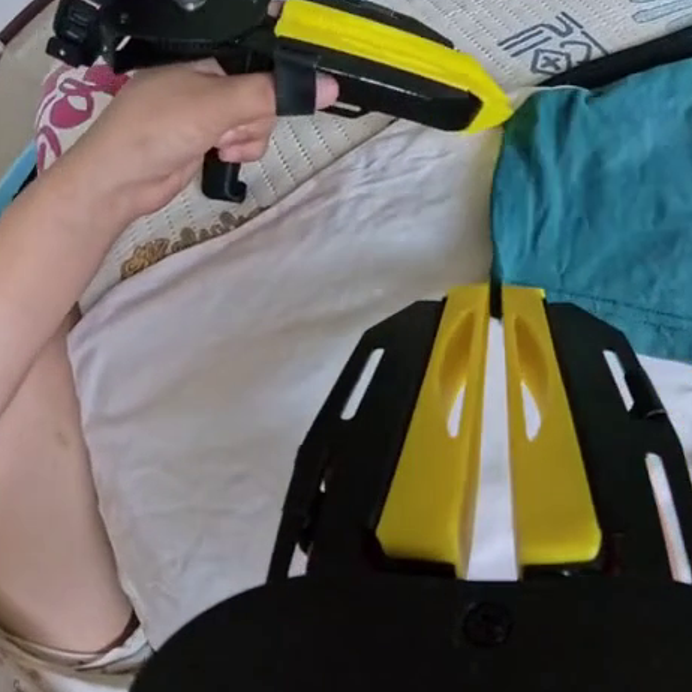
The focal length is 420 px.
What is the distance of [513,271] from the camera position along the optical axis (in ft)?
0.797

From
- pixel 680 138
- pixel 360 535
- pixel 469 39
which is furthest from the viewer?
pixel 469 39

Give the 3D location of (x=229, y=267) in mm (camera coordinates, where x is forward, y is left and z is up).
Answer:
(311, 87, 55)

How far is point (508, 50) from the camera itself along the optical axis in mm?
302

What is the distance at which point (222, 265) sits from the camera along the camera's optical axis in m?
0.313

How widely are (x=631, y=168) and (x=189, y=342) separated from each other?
1.103 ft

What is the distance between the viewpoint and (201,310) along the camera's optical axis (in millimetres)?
308

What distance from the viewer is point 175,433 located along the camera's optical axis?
0.965 feet

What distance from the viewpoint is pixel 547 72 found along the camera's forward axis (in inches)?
11.21

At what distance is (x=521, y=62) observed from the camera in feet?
0.966

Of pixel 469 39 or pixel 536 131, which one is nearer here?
pixel 536 131

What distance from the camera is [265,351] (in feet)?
0.934

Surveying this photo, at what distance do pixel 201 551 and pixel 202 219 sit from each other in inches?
9.58

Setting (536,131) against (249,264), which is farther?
(249,264)

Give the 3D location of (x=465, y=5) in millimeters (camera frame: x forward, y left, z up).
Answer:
(331, -93, 342)

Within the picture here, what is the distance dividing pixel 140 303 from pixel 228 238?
88 millimetres

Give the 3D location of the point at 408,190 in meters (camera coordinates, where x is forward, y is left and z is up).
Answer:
(0.282, -0.039, 0.108)

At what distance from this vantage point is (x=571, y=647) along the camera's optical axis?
0.132 feet

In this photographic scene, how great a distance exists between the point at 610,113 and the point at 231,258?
298 mm

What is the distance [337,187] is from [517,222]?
13.4 centimetres

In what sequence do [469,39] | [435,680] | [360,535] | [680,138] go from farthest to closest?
[469,39]
[680,138]
[360,535]
[435,680]

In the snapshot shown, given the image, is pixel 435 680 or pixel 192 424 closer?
pixel 435 680

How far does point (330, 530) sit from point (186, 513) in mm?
252
